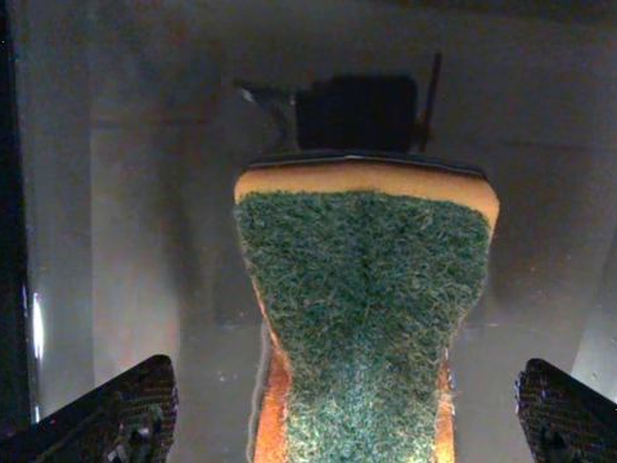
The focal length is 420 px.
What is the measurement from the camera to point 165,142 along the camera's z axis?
107mm

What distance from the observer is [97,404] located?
0.238 ft

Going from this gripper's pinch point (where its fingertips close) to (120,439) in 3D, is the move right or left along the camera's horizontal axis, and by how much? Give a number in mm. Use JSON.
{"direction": "left", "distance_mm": 42}

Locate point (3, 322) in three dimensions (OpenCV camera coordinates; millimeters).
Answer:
(-82, 24, 119)

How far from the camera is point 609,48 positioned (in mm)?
92

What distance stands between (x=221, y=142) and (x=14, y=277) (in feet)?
0.220

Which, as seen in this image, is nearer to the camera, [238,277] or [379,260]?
[379,260]

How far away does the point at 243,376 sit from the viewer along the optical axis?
0.406ft

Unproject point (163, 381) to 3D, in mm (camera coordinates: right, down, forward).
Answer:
(-32, 33, 95)

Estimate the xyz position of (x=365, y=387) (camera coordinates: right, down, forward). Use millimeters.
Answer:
(12, 32, 85)

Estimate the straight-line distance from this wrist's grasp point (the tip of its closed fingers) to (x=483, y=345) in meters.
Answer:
0.046

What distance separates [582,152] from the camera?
9.8cm

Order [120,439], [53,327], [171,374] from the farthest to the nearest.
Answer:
1. [53,327]
2. [171,374]
3. [120,439]

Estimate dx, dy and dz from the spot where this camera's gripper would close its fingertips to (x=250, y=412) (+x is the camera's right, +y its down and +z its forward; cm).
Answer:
(-2.5, 2.0, 3.2)

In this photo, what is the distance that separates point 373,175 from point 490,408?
0.284 ft

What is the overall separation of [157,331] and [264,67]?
0.254ft

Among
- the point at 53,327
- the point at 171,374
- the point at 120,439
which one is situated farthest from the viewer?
the point at 53,327

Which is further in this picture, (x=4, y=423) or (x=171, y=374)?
(x=4, y=423)

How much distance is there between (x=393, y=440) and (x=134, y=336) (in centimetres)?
7.8

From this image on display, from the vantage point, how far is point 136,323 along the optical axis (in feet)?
0.400

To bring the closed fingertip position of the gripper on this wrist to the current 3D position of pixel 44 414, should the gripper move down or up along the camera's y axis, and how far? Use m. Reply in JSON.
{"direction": "down", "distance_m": 0.021}

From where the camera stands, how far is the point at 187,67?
102mm

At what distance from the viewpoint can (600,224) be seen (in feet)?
0.336

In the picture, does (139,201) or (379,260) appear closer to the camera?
(379,260)

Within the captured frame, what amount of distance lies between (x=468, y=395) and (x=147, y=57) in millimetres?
125

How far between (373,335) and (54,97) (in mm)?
95

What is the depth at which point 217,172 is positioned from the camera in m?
0.108
